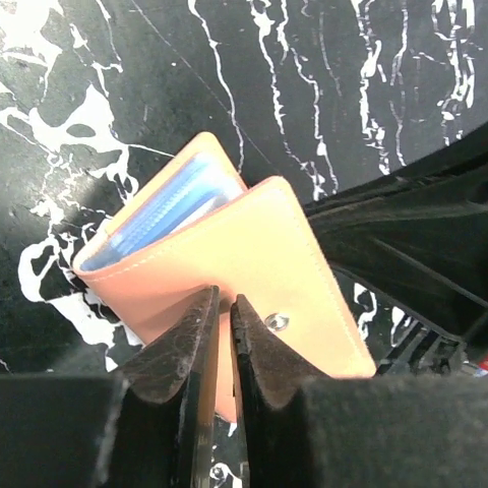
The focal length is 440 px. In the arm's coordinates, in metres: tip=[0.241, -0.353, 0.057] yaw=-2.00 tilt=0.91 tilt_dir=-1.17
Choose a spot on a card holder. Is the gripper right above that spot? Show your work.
Card holder: at (247, 249)
Going straight down, the gripper lands at: (157, 272)
Gap right in the image ≈ 0.005 m
Gap up in the image ≈ 0.019 m
Image right, in the arm's axes = (cos(yaw), sin(yaw)) = (cos(-2.00), sin(-2.00)) = (-0.416, -0.909)
Image up, in the arm's axes = (-sin(yaw), cos(yaw)) = (0.909, -0.416)
Move = gap right × image right + gap up × image up = 0.005 × (-0.416, -0.909) + 0.019 × (0.909, -0.416) = (0.015, -0.012) m
New position = tip + move = (0.241, -0.353) + (0.015, -0.012) = (0.256, -0.365) m
Length of the move = √(0.015² + (-0.012)²) = 0.019 m
Lined up (within 0.02 m)? 0.019 < 0.02, so yes
